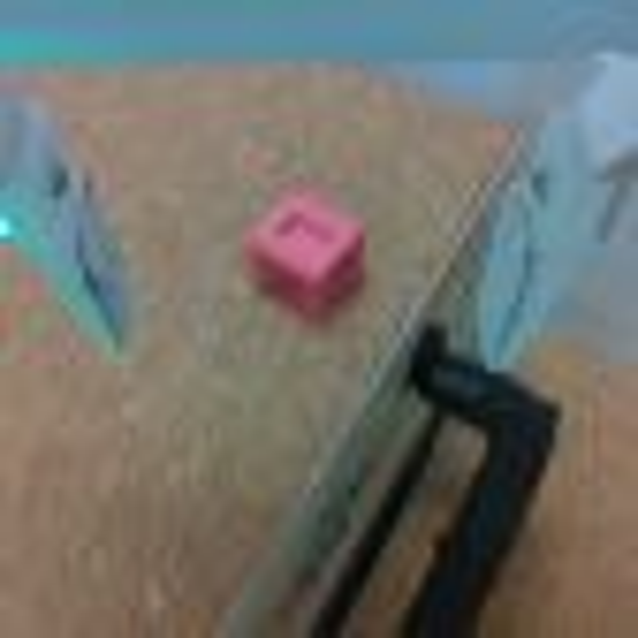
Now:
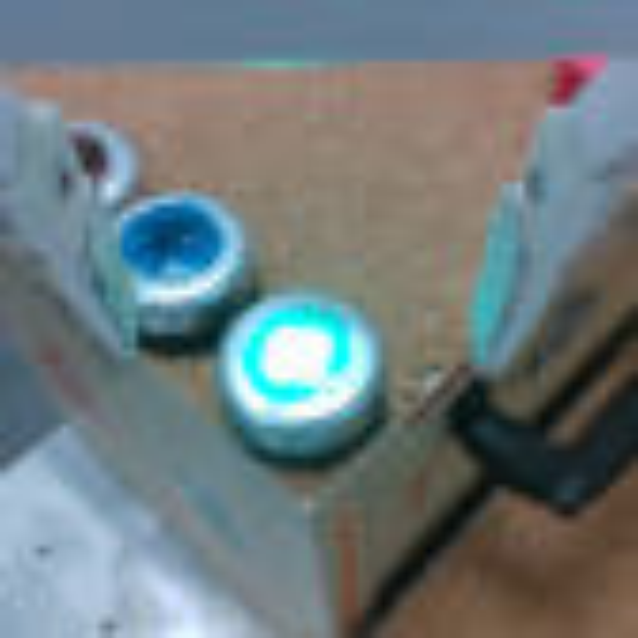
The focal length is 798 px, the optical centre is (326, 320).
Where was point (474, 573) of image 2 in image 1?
out of view
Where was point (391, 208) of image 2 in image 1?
[55, 492]
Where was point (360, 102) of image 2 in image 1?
[6, 324]
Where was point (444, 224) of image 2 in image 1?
[130, 502]
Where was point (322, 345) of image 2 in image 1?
out of view
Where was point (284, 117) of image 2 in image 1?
out of view
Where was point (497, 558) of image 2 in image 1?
out of view
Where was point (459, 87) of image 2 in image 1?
[138, 280]
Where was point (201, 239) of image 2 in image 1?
out of view
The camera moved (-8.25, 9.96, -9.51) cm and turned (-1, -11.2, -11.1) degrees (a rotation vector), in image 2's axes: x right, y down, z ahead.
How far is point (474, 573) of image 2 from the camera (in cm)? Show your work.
Match in image 1: out of view, so can't triangulate
Estimated depth ≈ 51.4 cm
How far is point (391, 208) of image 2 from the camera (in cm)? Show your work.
Match in image 1: (55, 492)
Lens distortion: small
Corrected for the turn = (55, 492) rotated by (1, 11.2, 11.1) degrees = (195, 432)
Disparity in y = 432 - 208 = 224 px
Pixels from centre = 432 - 320 = 112 px
Depth = (focal length · move down - pixels from centre · move ahead) / disparity = (798 · 9.96 - 112 · (-9.51)) / 224 = (7948.08 - (-1065.12)) / 224 = 9013.2 / 224 = 40.2 cm
